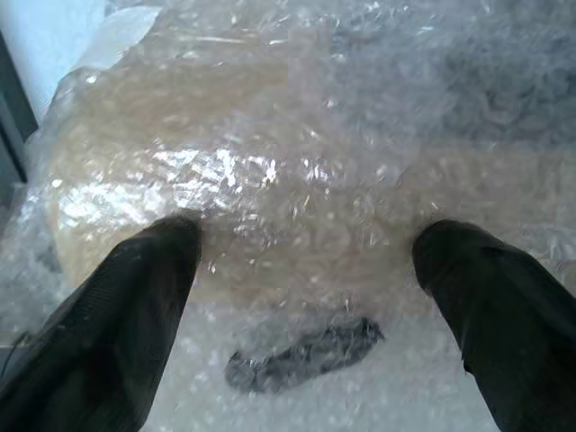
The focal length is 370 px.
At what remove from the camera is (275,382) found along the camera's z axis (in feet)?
0.415

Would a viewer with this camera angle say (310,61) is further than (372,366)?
No

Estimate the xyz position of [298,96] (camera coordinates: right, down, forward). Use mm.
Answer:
(2, -31, 94)

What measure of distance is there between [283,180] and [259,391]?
3.12 inches

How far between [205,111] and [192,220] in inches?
1.15

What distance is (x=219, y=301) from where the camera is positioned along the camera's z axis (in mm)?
112

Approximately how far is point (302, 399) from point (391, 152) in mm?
94

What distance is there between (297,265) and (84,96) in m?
0.075

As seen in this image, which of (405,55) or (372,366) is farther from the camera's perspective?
(372,366)

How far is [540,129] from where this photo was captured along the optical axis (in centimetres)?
9.3

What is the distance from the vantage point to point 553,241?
98 mm

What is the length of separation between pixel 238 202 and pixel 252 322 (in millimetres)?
41

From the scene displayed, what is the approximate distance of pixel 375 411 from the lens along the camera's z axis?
0.136 meters

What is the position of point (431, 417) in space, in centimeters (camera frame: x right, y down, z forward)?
(5.2, 7.4, 13.5)

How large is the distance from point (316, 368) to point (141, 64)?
0.351 ft

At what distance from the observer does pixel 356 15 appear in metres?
0.092

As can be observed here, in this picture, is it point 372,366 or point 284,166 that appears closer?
point 284,166

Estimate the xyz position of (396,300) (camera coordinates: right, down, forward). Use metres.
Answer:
(0.032, 0.025, 0.110)

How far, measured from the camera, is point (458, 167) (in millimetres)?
94

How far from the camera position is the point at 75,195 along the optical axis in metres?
0.102

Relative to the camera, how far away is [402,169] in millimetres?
94
